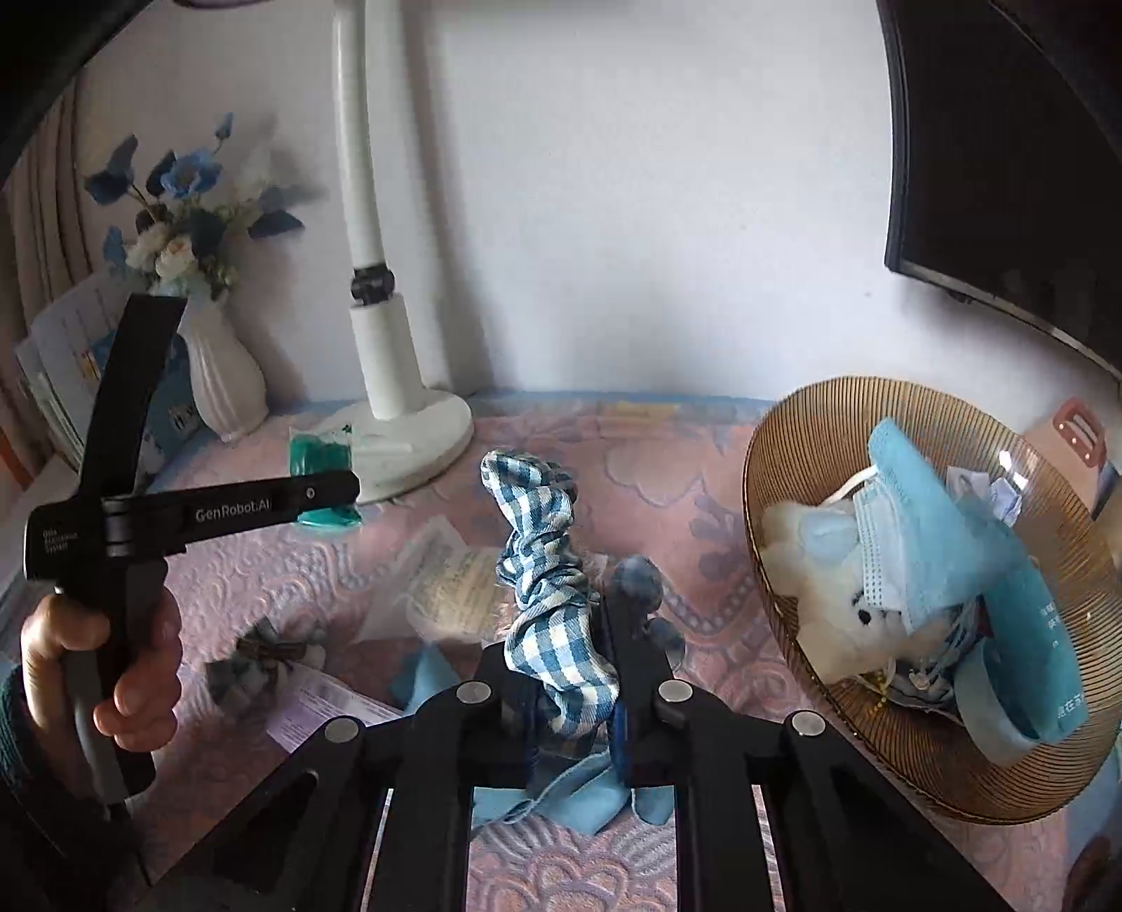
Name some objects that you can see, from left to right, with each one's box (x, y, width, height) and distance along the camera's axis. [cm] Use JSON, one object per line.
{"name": "white ceramic vase", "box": [179, 295, 89, 148], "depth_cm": 36.7}
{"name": "blue artificial flower", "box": [247, 210, 57, 30], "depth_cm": 29.0}
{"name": "white lamp stand", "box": [318, 0, 155, 503], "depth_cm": 32.3}
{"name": "clear plastic packet", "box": [384, 516, 225, 129], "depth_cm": 18.3}
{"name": "light blue cloth", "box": [391, 645, 283, 191], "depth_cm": 12.4}
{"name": "white plush toy", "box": [760, 500, 190, 185], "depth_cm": 15.1}

